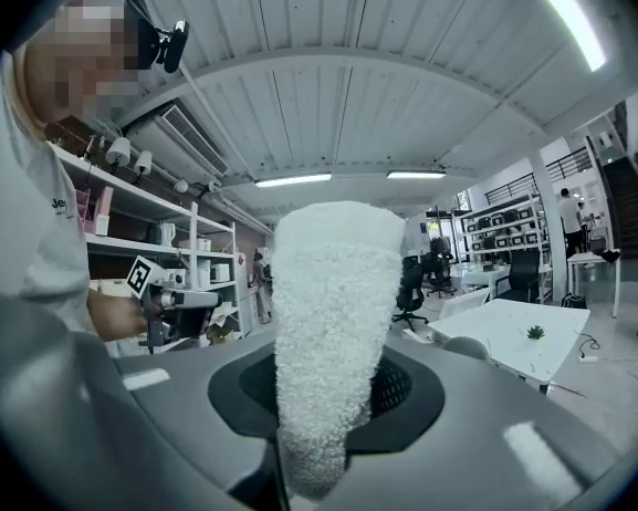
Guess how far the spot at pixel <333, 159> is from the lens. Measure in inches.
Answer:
102.6 in
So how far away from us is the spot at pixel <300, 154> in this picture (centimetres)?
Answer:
239.5 cm
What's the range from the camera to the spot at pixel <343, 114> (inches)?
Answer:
64.0 in
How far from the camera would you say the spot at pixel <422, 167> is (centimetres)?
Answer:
276.7 cm
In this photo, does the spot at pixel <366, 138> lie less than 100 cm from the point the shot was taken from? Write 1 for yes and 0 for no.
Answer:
0
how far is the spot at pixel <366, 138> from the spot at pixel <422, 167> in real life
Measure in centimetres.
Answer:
157.3 cm
